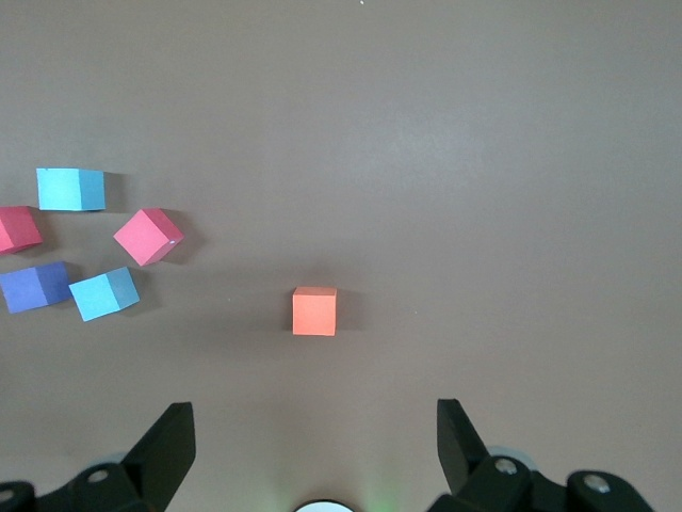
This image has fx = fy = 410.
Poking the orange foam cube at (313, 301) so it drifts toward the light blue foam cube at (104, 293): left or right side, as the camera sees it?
right

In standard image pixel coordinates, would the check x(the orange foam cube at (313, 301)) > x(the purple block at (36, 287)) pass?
yes

